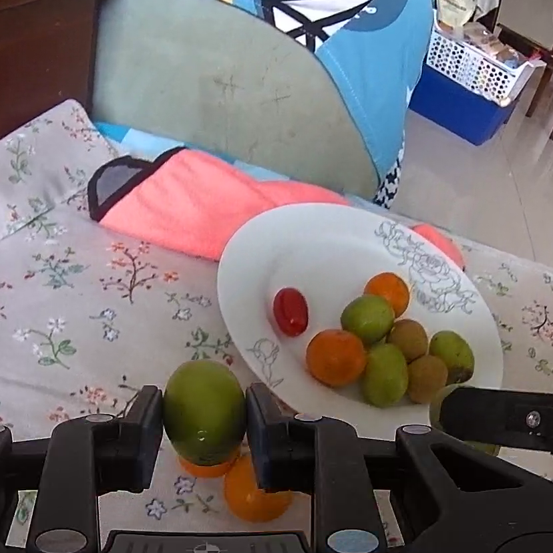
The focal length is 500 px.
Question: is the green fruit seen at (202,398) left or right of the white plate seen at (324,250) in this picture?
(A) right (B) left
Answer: B

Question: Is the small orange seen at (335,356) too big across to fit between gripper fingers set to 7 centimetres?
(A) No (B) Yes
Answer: A

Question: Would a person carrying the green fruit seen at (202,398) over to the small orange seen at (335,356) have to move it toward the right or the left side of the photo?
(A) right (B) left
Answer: A

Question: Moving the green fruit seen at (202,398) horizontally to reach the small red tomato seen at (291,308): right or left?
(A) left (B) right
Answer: B

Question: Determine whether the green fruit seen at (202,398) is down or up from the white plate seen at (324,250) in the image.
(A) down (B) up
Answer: A

